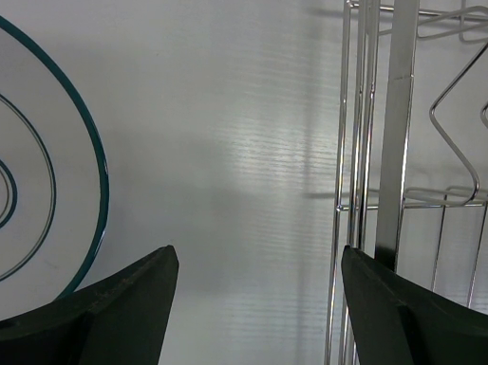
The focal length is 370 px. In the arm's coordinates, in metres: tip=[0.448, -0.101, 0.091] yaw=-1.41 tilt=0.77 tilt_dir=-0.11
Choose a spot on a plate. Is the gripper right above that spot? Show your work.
Plate: at (37, 175)
Where the gripper would land: (229, 221)
Gap right in the picture ≈ -0.102 m
Gap up in the picture ≈ 0.031 m
Picture right, in the arm's axes = (cos(yaw), sin(yaw)) = (cos(-1.41), sin(-1.41)) = (0.160, -0.987)
Picture up, in the arm's axes = (-sin(yaw), cos(yaw)) = (0.987, 0.160)
Move = gap right × picture right + gap up × picture up = -0.102 × (0.160, -0.987) + 0.031 × (0.987, 0.160) = (0.014, 0.106) m
New position = tip + move = (0.448, -0.101) + (0.014, 0.106) = (0.462, 0.005) m
Length of the move = √(0.014² + 0.106²) = 0.107 m
Lined up (within 0.02 m)? 0.107 ≥ 0.02, so no
